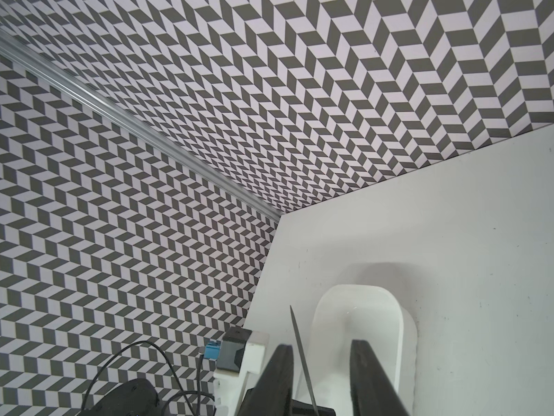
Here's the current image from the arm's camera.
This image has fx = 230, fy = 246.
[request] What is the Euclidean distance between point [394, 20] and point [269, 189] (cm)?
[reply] Approximately 52 centimetres
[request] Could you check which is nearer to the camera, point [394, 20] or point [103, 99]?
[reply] Point [394, 20]
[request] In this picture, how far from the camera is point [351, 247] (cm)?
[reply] Approximately 47 centimetres
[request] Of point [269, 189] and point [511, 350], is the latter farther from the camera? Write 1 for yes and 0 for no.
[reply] 0
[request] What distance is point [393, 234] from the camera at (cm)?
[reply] Approximately 40 centimetres
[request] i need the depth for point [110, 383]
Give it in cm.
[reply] Approximately 59 centimetres
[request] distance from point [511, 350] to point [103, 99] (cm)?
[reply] Approximately 90 centimetres
